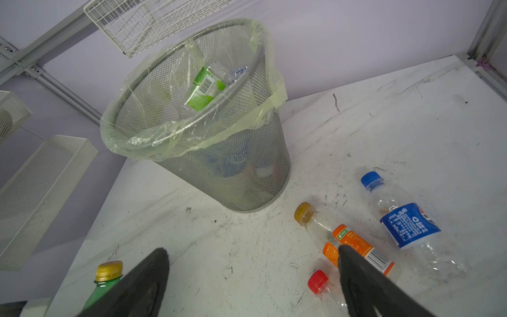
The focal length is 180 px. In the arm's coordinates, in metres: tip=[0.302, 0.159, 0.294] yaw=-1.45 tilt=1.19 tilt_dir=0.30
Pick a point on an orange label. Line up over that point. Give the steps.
Orange label: at (330, 251)
Spot straight below the gripper: (315, 287)
Offset right in the picture: about 0.033 m
Offset up in the picture: about 0.040 m
Picture right, in the arm's axes = (cos(yaw), sin(yaw)) = (cos(-1.45), sin(-1.45)) = (0.121, -0.993)
Picture up, in the arm's axes = (-sin(yaw), cos(yaw)) = (0.993, 0.121)
Move = offset right * picture right + offset up * picture up = 0.033 * (0.121, -0.993) + 0.040 * (0.993, 0.121) = (0.044, -0.028) m
New position = tip + move = (0.302, 0.159) + (0.044, -0.028) = (0.346, 0.131) m
Distance to move = sqrt(0.044^2 + (-0.028)^2) = 0.052 m
Lined up before moving (within 0.02 m)? 0.052 >= 0.02, so no
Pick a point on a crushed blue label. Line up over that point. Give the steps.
Crushed blue label: at (409, 225)
Spot straight below the gripper: (315, 287)
Offset right in the picture: about 0.144 m
Offset up in the picture: about 0.060 m
Picture right, in the arm's axes = (cos(yaw), sin(yaw)) = (cos(-1.45), sin(-1.45)) = (0.121, -0.993)
Picture up, in the arm's axes = (-sin(yaw), cos(yaw)) = (0.993, 0.121)
Move = offset right * picture right + offset up * picture up = 0.144 * (0.121, -0.993) + 0.060 * (0.993, 0.121) = (0.077, -0.136) m
New position = tip + move = (0.302, 0.159) + (0.077, -0.136) = (0.379, 0.023) m
Distance to move = sqrt(0.077^2 + (-0.136)^2) = 0.156 m
Lined up before moving (within 0.02 m)? 0.156 >= 0.02, so no
